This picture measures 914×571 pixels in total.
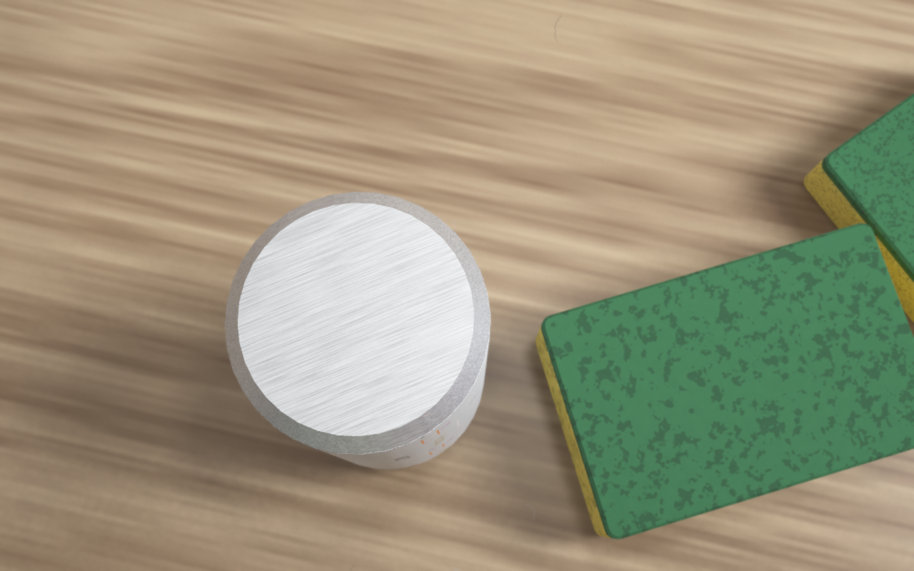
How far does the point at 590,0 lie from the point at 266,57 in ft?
0.40

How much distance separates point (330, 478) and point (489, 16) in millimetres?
180

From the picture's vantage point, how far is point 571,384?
1.166ft

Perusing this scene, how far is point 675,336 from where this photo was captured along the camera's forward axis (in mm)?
358

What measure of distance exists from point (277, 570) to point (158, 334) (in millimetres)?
93

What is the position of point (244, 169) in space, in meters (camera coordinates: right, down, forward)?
(-0.078, -0.042, 0.409)

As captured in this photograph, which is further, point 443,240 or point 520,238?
point 520,238

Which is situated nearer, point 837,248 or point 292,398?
point 292,398

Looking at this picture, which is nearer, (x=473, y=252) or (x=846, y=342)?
(x=846, y=342)

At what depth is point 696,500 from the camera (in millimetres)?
348

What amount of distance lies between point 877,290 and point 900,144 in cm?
5.5

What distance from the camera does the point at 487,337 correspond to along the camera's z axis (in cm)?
27.6

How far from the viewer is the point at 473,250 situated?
1.320 ft

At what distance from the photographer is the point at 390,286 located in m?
0.28

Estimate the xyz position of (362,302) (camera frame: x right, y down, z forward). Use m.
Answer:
(-0.023, 0.004, 0.275)

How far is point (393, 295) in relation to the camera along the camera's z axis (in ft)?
0.90

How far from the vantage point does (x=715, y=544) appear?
0.38 meters
